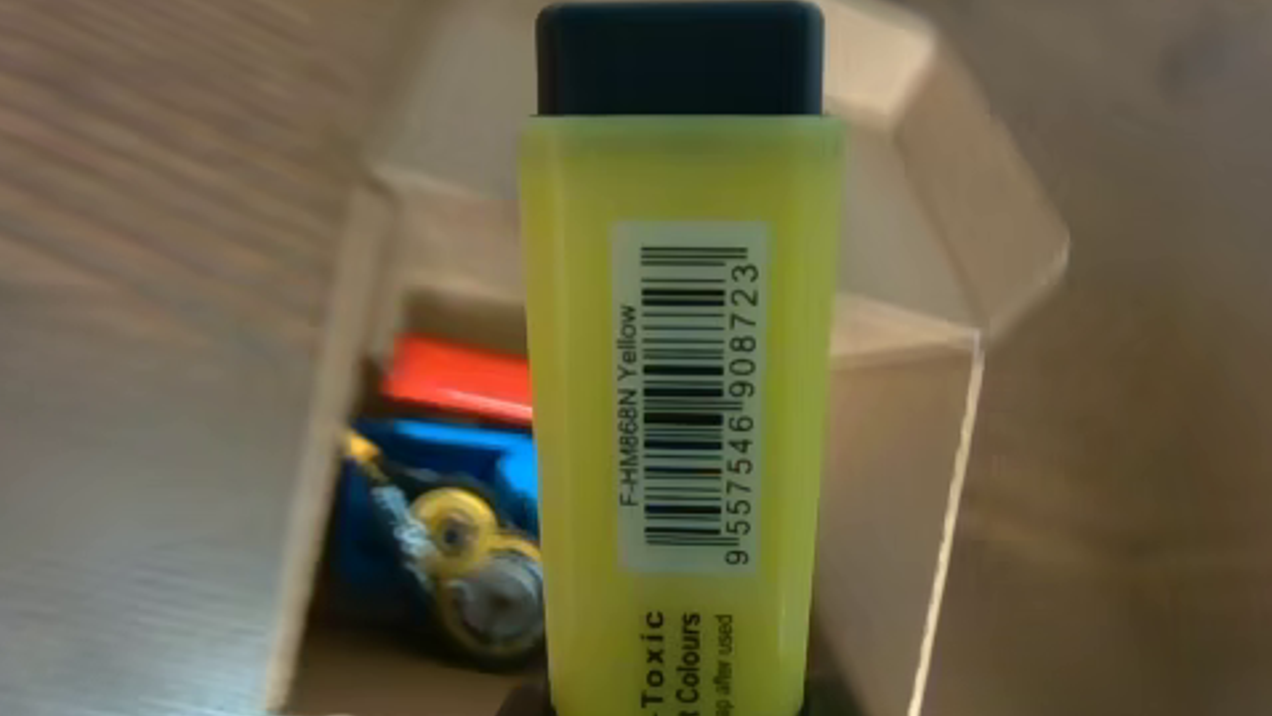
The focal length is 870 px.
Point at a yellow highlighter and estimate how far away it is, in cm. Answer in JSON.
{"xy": [682, 147], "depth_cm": 6.2}
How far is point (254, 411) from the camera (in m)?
0.296
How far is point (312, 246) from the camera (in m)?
0.301
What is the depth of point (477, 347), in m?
0.290
